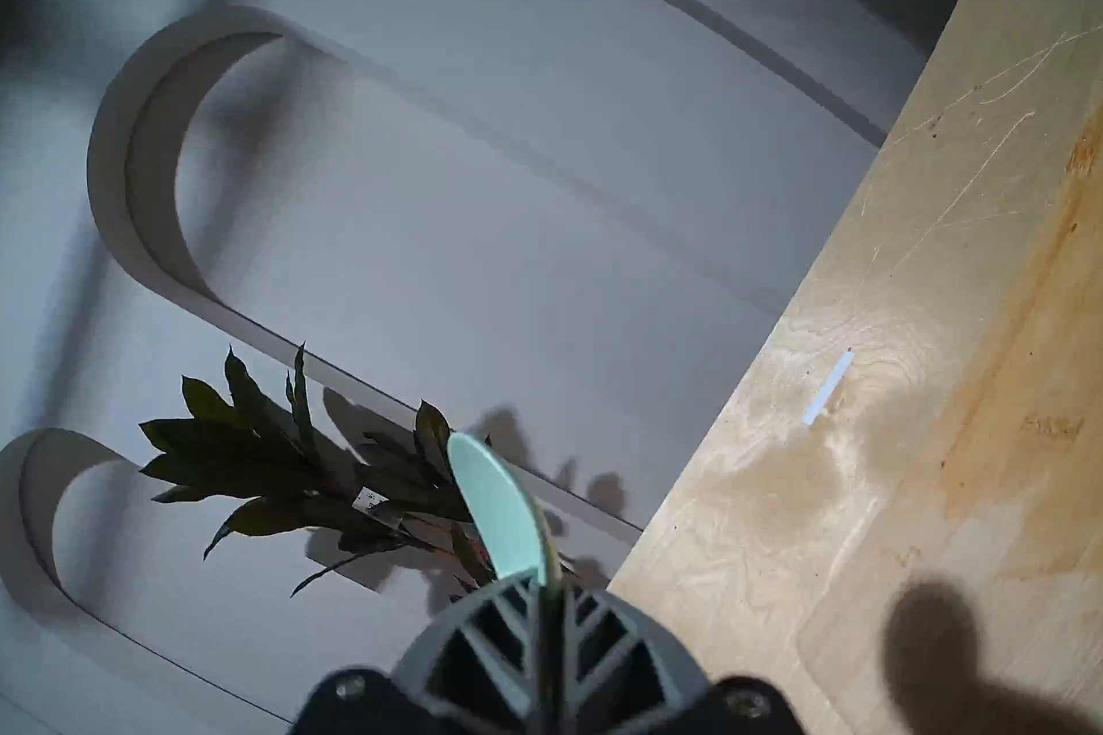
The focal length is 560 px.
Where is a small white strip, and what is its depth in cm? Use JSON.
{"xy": [819, 403], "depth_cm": 28.7}
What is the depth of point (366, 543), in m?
1.471
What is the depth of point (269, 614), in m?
1.834
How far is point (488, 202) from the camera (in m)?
1.565
